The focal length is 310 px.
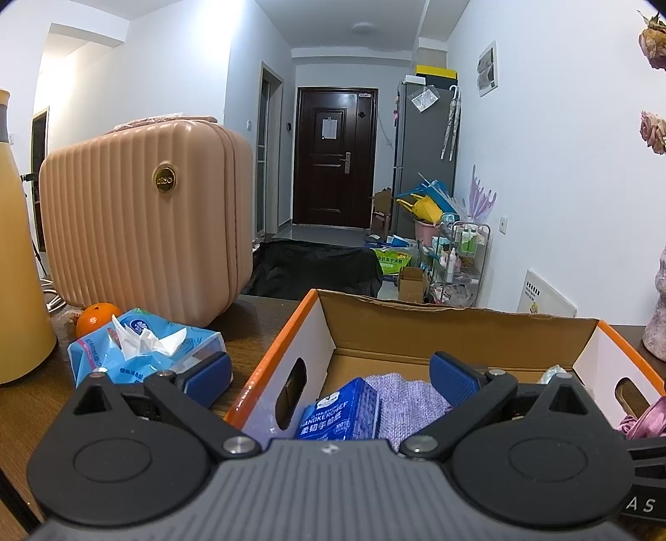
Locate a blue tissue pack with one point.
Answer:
(140, 348)

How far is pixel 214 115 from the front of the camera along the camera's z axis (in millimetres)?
2227

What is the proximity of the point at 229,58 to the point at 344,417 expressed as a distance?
2.848 metres

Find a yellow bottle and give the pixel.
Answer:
(21, 258)

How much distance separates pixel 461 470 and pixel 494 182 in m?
1.996

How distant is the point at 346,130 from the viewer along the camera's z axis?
164.31 inches

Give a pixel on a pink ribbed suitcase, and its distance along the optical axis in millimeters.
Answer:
(146, 216), 278 millimeters

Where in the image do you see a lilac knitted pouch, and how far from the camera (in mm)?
[410,401], 206 mm

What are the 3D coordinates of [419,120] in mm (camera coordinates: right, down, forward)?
(793, -1430, 2486)

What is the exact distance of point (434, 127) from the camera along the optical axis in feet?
8.174

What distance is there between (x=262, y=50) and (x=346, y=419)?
365.8 centimetres

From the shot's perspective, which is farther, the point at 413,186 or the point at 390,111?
the point at 390,111

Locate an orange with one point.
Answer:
[97,318]

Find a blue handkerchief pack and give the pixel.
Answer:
[339, 412]

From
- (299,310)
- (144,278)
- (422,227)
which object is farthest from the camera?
(422,227)

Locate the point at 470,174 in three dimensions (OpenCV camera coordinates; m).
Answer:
(1.083, -0.810, 2.177)

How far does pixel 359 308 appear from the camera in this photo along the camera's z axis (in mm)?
303

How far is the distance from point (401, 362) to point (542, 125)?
1384 millimetres

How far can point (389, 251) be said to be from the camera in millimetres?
2589

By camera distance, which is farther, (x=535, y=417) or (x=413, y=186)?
(x=413, y=186)

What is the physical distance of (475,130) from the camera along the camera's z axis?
6.546 feet

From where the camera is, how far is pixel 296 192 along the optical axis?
4.597 metres

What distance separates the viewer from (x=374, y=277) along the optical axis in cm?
109.0
